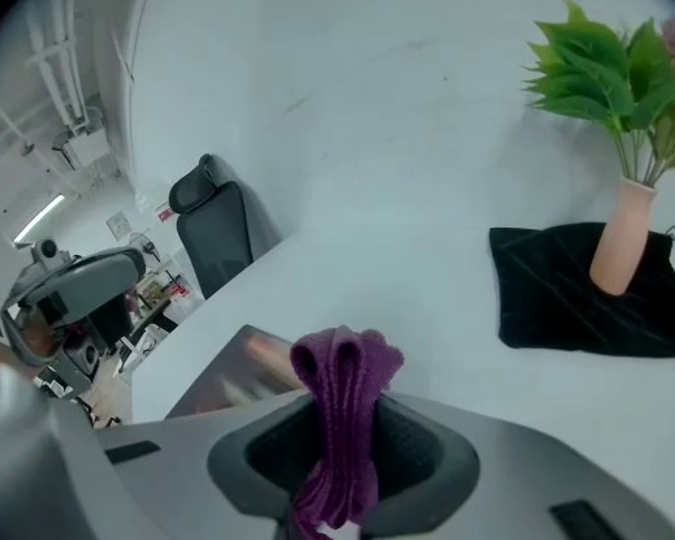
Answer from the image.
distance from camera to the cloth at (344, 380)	85 mm
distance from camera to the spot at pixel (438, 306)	206 mm
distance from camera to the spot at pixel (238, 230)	715 mm
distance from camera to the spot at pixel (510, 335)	139 mm
